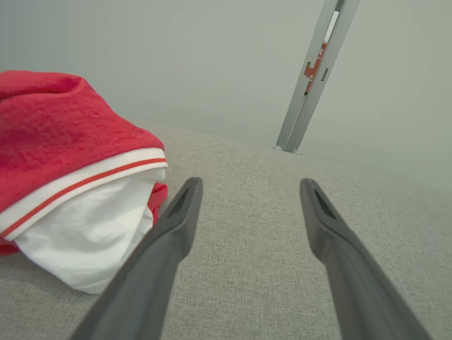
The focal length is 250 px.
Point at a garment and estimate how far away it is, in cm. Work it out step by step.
Position in the image: (53, 157)
Edge pixels: (27, 255), (83, 79)
Apparent size = √((83 − 27)² + (255 − 79)²) = 185 px
Physical size ≈ 12.9 cm
Depth = focal length × physical size / apparent size = 250 × 12.9 / 185 = 17.4 cm
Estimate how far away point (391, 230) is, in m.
0.33
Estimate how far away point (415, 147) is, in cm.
78.5
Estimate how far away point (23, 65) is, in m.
0.67
